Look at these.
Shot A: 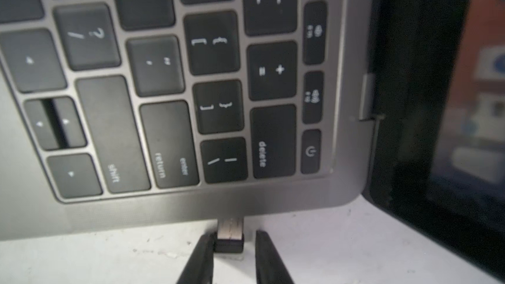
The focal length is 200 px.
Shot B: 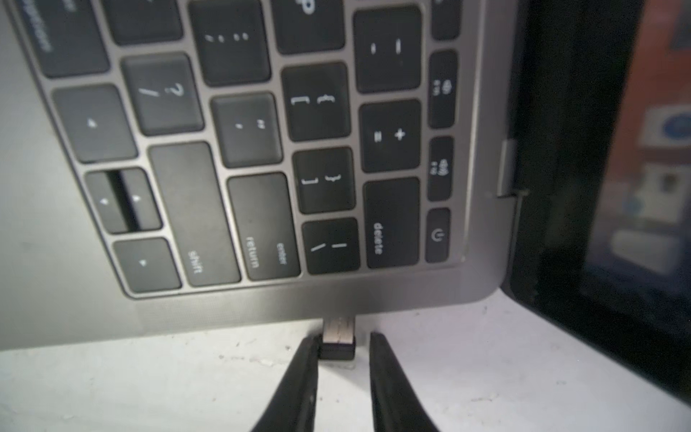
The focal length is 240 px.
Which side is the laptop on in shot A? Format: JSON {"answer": "left"}
